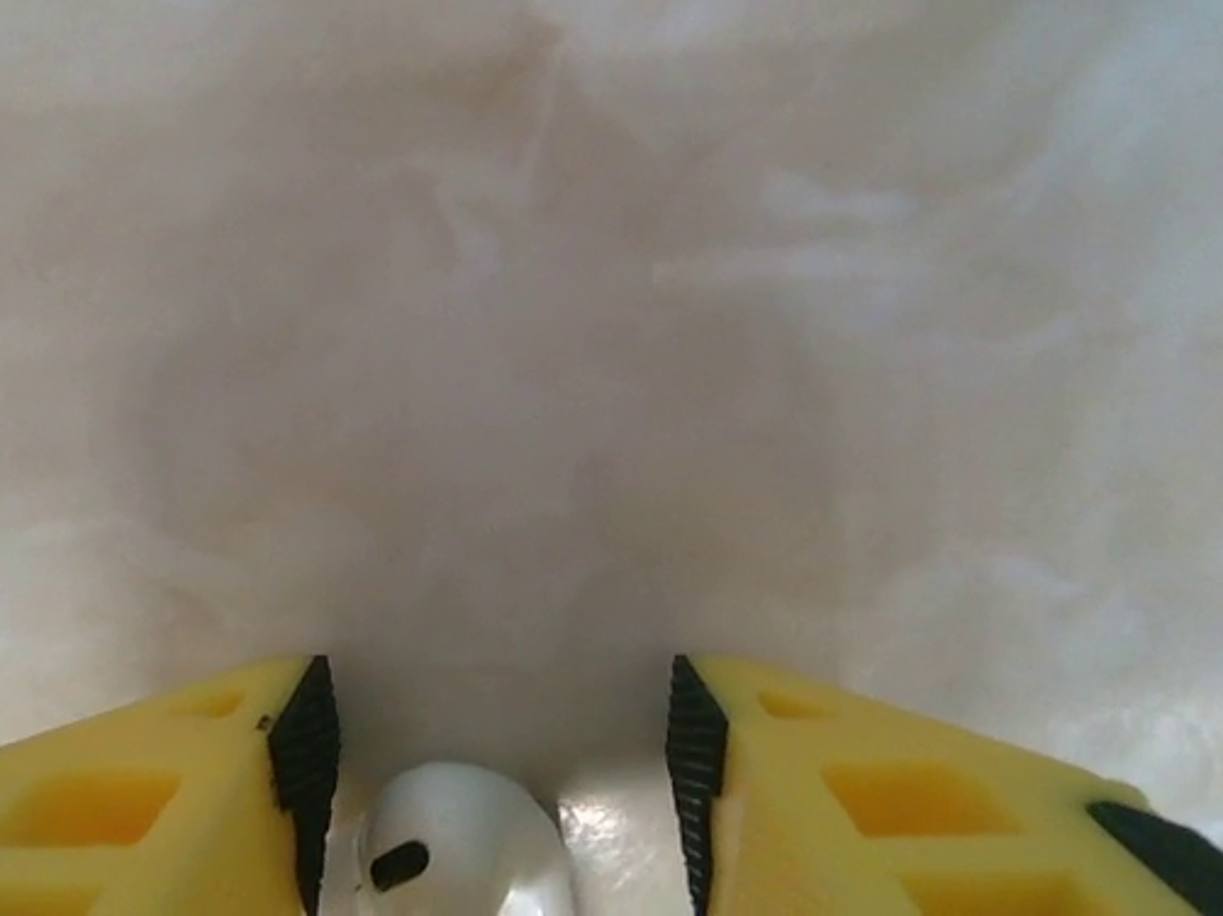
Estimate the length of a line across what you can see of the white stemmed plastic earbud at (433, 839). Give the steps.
Actual span ≈ 1.9 cm
Endpoints: (359, 839), (561, 839)
Span in the image = 561 − 359 = 202 px
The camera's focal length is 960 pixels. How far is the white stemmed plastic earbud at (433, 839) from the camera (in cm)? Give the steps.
Distance from the camera = focal length × actual span / span in the image = 960 × 1.9 / 202 = 9.0 cm
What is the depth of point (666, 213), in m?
0.088
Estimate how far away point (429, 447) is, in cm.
9.0
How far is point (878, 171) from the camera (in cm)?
8.7
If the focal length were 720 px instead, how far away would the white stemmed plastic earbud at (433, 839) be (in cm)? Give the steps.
Distance from the camera = focal length × actual span / span in the image = 720 × 1.9 / 202 = 6.8 cm
